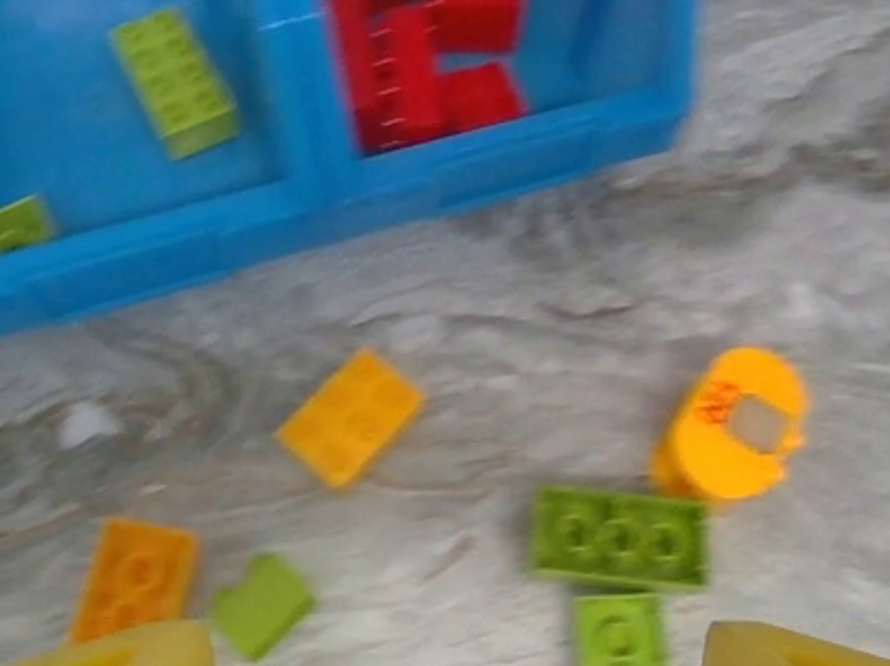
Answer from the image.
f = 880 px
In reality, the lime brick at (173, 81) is 35 millimeters wide.
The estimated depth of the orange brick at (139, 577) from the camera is 297 millimeters.
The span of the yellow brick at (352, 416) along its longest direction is 48 millimeters.
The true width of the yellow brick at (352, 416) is 34 millimeters.
